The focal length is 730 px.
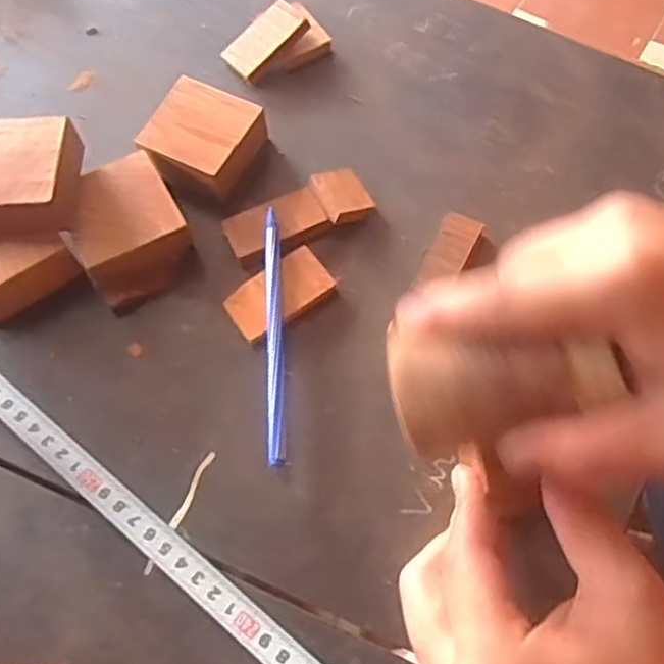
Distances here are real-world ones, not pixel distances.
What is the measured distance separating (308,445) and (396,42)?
27.3cm

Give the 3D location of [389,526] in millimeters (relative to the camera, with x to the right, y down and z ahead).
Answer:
(27, 88, 346)

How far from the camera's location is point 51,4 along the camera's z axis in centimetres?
49.5

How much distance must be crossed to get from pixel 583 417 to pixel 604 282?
4.7 centimetres

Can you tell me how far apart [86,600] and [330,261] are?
0.197m

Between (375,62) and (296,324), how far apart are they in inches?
7.54

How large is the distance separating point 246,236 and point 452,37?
0.669 ft

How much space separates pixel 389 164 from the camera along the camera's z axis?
427 millimetres

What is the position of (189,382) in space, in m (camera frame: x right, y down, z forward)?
(-0.071, 0.025, 0.379)

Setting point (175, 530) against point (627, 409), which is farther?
point (175, 530)

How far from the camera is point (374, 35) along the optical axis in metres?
0.468

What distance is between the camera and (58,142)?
14.77 inches

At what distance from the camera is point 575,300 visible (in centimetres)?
22.5

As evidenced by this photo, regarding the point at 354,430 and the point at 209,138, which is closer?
the point at 354,430

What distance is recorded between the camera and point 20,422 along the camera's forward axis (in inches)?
14.76

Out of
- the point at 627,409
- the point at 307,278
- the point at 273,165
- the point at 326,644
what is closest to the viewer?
the point at 627,409

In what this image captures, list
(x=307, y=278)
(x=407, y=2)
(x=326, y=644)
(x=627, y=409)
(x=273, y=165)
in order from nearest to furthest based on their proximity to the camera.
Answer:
(x=627, y=409), (x=326, y=644), (x=307, y=278), (x=273, y=165), (x=407, y=2)

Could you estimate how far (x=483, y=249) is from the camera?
0.399 m

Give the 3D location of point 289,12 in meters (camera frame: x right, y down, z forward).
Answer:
(-0.028, -0.206, 0.451)

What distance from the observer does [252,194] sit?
1.394ft

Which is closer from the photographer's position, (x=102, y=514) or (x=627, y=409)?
(x=627, y=409)

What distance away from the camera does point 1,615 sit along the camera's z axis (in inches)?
13.47

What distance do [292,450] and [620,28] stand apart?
156.5 centimetres
